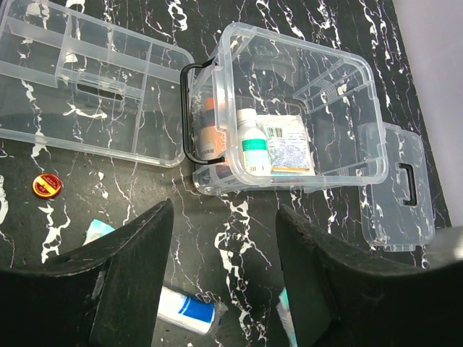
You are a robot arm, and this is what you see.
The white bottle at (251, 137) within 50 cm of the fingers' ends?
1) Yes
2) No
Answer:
1
